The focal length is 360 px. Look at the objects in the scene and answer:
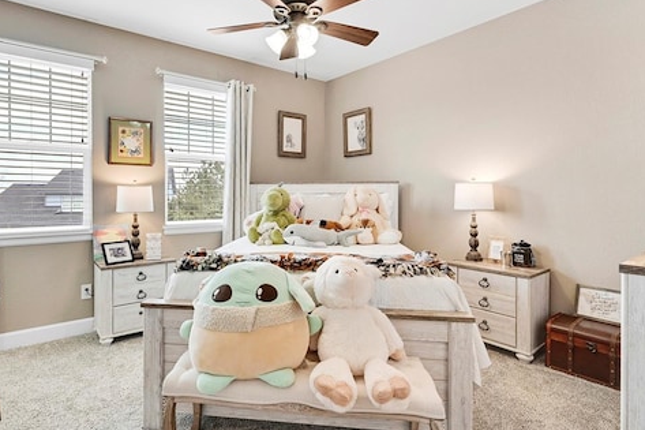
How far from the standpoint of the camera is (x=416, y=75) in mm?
3741

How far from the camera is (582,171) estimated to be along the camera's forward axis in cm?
284

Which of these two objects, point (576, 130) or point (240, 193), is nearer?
point (576, 130)

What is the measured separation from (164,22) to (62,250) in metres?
2.12

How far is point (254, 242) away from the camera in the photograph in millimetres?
2852

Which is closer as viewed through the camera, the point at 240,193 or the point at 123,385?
the point at 123,385

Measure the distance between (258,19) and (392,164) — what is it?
1999 millimetres

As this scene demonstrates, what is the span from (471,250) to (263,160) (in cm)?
231

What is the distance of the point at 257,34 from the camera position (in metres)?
3.23

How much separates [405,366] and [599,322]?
1899 millimetres

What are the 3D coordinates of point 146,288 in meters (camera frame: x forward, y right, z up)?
(2.95, -1.50, -0.62)

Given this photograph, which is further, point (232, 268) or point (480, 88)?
point (480, 88)

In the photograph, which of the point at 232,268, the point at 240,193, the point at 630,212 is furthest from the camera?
the point at 240,193

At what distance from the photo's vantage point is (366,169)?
4.29 metres

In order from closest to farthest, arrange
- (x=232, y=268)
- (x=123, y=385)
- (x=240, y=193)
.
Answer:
(x=232, y=268), (x=123, y=385), (x=240, y=193)

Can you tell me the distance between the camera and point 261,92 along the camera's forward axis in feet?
13.2

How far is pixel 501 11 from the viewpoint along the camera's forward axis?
9.99 ft

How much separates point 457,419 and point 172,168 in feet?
9.89

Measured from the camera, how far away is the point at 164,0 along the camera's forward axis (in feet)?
8.46

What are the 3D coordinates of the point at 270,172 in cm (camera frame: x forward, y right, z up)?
(421, -63, 51)

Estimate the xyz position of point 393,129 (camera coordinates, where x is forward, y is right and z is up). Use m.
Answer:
(3.99, 0.74, 0.94)

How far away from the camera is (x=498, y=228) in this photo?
3.29 meters

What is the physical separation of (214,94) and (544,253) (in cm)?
329
